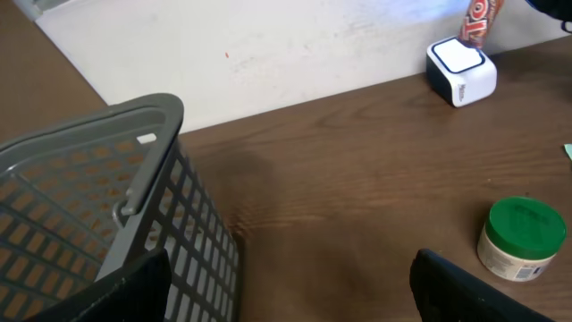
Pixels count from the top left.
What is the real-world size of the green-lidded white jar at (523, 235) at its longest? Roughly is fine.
Roughly 0.10 meters.
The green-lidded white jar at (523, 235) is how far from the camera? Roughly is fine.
The camera is 0.30 meters from the green-lidded white jar at (523, 235).
